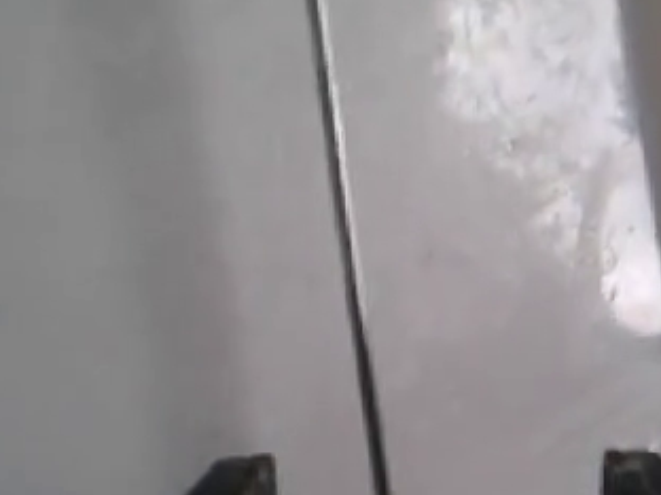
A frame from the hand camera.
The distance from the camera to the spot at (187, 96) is 15 centimeters.
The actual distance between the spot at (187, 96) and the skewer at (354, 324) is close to 4 centimeters.
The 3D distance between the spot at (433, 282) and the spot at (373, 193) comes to 2 centimeters.
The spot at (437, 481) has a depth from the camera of 17 centimeters.
